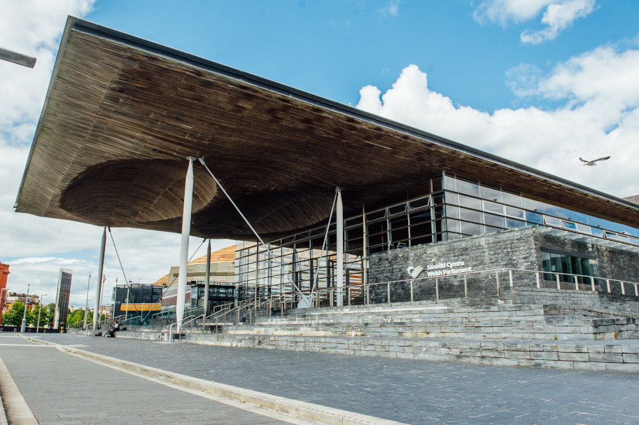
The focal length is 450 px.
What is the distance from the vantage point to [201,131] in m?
20.0

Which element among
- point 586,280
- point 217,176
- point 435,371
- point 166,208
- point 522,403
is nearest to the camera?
point 522,403

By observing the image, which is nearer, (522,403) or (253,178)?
(522,403)

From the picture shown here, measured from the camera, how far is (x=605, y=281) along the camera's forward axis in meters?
22.7

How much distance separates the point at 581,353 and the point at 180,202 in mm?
27158

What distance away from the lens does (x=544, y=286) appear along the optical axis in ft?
62.7

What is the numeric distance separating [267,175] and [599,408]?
22073 millimetres

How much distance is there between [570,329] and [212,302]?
117 ft

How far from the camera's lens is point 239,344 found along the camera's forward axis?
630 inches

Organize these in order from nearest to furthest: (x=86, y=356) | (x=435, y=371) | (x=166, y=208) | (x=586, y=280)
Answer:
1. (x=435, y=371)
2. (x=86, y=356)
3. (x=586, y=280)
4. (x=166, y=208)

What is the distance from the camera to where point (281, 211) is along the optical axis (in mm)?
33203

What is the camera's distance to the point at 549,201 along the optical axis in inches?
1153

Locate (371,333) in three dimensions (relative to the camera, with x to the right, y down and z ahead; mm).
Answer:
(1605, 3702, 13865)

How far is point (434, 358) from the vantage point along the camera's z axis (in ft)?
30.7

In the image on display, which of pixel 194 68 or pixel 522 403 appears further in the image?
pixel 194 68

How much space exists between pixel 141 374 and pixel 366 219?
22533 mm

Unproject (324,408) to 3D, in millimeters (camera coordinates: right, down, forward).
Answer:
(52, 2066, 4790)

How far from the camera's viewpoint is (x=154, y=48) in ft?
48.8

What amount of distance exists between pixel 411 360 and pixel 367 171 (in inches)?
609

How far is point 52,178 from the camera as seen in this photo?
25316 millimetres

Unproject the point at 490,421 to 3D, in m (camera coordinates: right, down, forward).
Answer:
(1.57, 1.92, 4.16)

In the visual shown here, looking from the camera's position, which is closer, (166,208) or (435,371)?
(435,371)

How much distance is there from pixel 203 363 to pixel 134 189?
21.8 meters
